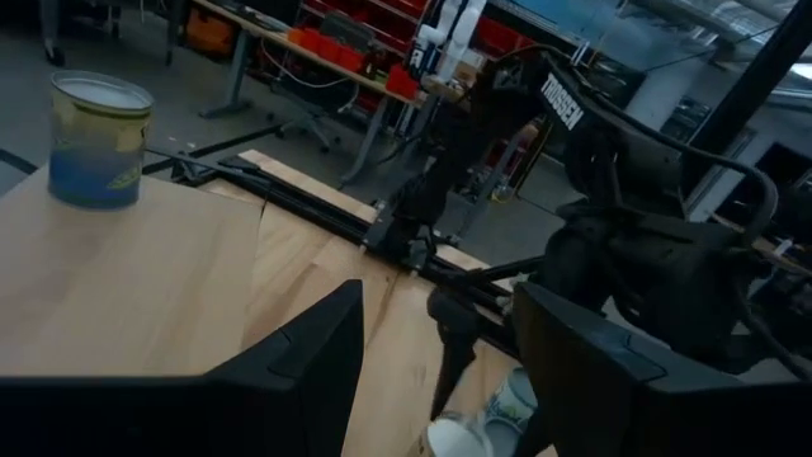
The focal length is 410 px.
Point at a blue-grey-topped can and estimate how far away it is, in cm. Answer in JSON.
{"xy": [103, 105], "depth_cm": 31.3}
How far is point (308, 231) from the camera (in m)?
0.767
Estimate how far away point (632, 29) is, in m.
4.882
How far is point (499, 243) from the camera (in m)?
3.548
